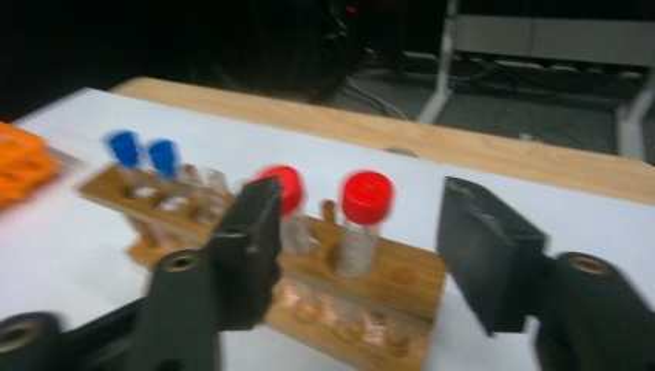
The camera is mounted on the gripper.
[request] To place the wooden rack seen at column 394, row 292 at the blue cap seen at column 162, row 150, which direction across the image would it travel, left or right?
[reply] left
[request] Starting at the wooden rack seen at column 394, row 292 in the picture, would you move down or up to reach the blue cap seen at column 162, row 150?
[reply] up
